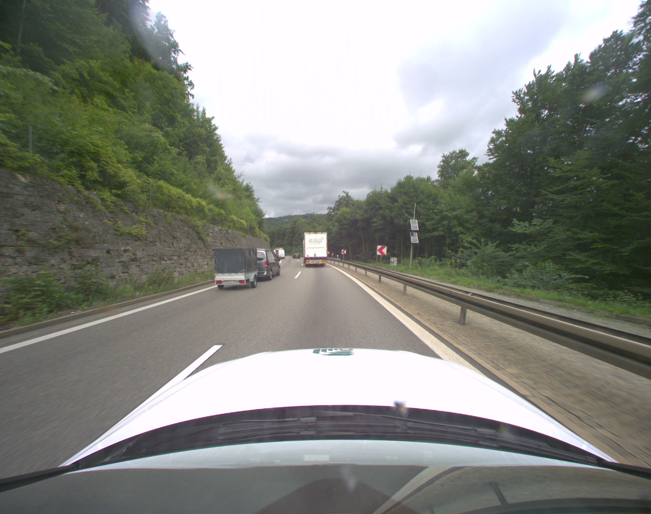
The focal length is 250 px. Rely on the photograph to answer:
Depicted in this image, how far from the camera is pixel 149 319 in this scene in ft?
20.6

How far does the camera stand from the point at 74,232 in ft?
26.2

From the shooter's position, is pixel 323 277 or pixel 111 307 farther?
pixel 323 277

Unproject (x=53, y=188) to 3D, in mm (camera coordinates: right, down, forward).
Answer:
(-8289, -2072, 7690)

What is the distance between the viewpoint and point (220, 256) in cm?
960

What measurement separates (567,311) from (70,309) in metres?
15.9

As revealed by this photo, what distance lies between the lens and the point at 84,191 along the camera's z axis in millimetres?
8492

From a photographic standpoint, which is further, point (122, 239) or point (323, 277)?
point (323, 277)

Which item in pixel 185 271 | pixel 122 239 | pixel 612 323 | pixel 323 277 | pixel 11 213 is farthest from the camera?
pixel 323 277

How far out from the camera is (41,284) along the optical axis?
6.14 meters

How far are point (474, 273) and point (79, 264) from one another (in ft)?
76.6

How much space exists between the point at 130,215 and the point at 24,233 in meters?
4.09

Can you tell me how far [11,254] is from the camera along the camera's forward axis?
624 cm

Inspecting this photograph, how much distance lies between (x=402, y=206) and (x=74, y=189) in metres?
34.2

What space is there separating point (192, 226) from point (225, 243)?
5.13 metres

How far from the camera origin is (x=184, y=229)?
14767 millimetres

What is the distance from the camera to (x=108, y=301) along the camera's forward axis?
25.7 feet

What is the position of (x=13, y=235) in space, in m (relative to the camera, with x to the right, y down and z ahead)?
(-7.85, -0.53, 6.39)

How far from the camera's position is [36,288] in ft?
20.3

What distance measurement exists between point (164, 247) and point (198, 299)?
4833 mm

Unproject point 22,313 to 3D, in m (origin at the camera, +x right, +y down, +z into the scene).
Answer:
(-6.92, 1.28, 5.81)

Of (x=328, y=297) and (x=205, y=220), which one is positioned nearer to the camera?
(x=328, y=297)

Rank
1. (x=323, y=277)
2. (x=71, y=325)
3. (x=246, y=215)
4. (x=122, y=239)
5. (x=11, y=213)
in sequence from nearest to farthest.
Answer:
(x=71, y=325), (x=11, y=213), (x=122, y=239), (x=323, y=277), (x=246, y=215)
